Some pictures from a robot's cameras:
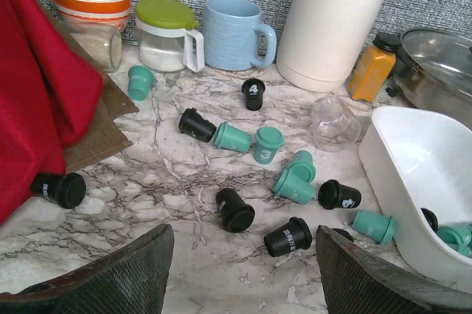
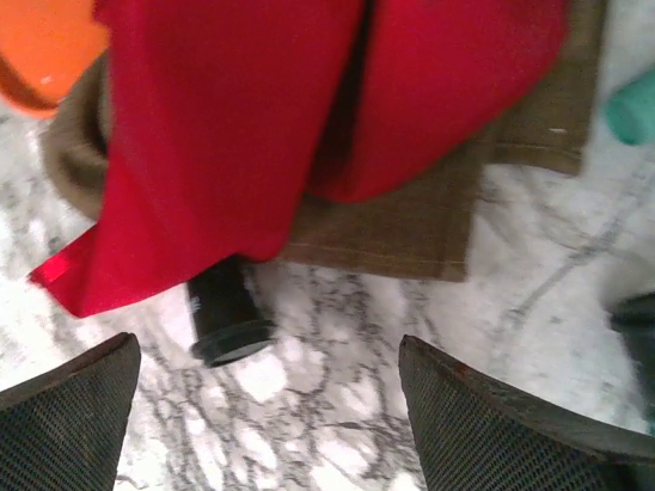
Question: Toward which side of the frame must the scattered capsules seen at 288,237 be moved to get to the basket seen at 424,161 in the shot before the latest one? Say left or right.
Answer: Right

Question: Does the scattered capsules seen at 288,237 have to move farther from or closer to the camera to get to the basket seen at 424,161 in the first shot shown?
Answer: Farther

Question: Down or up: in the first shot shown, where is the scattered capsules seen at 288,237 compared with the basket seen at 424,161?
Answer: Down

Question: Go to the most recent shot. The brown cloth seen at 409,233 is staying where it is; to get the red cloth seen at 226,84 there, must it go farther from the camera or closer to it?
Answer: Farther

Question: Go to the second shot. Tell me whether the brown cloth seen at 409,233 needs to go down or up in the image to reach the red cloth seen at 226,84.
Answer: Up

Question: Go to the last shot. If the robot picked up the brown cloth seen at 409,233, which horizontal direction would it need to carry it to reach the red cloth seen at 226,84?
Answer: Left

